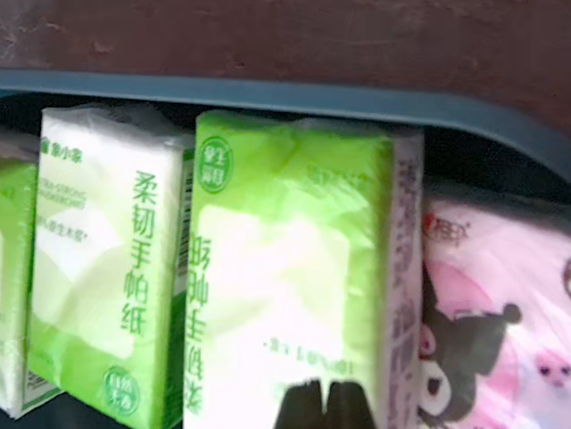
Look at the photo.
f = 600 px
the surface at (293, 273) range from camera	13 cm.
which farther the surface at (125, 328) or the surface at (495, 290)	The surface at (125, 328).
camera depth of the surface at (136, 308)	16 cm.
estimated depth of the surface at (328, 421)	9 cm.
